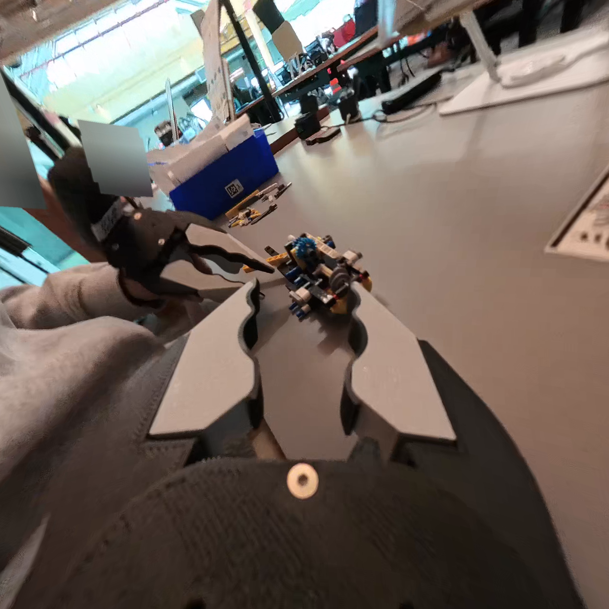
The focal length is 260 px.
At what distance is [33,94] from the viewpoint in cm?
442.7

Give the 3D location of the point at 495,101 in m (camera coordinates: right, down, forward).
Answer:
(0.285, -0.303, 0.380)

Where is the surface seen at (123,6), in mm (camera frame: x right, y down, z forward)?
(-3114, -5119, 4389)

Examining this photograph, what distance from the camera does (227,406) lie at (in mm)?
68

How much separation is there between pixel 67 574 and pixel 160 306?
0.341 metres

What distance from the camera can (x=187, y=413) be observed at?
0.217 ft

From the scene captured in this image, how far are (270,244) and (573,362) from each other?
0.358 metres

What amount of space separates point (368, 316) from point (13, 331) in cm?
31.6

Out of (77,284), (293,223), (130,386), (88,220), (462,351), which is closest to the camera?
(462,351)

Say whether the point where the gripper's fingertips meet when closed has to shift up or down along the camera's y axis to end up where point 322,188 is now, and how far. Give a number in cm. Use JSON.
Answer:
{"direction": "up", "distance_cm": 19.8}

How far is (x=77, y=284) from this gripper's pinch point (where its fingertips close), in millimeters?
330

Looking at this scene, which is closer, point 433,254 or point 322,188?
point 433,254

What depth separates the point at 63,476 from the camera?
0.166 metres

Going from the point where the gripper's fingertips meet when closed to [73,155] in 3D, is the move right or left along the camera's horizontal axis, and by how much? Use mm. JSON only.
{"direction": "left", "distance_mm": 165}

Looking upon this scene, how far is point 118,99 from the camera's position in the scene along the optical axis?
4.868 m

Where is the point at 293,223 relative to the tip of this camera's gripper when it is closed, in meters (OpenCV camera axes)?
(-0.017, -0.119, 0.266)

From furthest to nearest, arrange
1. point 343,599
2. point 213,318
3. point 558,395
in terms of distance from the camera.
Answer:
point 558,395
point 213,318
point 343,599

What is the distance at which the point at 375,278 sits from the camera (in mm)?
248

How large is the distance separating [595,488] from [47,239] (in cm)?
560.3

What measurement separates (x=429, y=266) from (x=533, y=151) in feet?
0.621

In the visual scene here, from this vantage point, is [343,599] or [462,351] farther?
[462,351]

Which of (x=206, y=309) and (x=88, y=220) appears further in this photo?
(x=206, y=309)

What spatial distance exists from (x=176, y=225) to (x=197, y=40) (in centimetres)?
700.2

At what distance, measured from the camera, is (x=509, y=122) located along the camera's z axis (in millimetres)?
329

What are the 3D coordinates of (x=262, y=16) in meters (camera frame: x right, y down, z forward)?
(-0.363, -2.508, 2.221)

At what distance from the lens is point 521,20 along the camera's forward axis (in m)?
1.390

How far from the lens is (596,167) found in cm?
21.9
